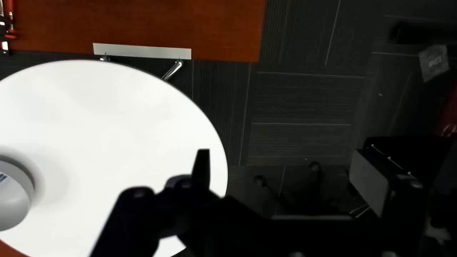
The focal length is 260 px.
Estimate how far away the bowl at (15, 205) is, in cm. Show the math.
True span ~ 13.0 cm
Edges: (17, 166), (17, 225)
Apparent span = 225 - 166 = 59 px
Distance = focal length * true span / apparent span = 260 * 13.0 / 59 = 57.3 cm
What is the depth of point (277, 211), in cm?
216.5
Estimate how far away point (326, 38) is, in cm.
161.9
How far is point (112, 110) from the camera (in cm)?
57.1
